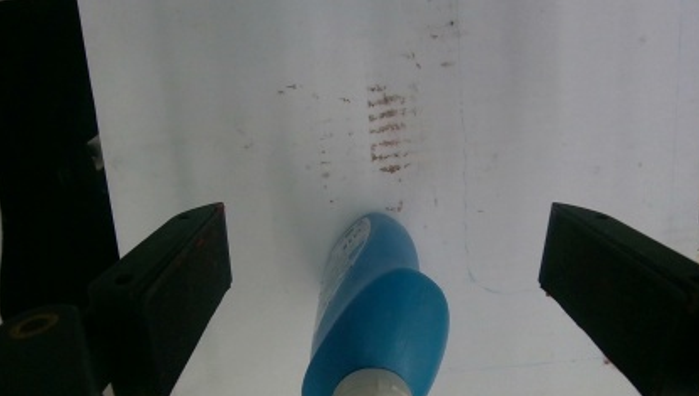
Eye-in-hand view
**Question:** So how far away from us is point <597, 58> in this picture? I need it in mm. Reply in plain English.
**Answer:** Depth: 296 mm.

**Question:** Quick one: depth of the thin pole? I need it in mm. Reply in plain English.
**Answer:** The camera can't see the thin pole from here.

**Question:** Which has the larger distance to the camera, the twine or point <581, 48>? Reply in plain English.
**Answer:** I can't see the twine here.

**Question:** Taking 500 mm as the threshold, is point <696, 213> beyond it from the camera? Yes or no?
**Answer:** No

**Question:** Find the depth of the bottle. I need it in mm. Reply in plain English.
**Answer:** About 156 mm.

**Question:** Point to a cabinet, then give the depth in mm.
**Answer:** This image doesn't seem to have a cabinet in it.

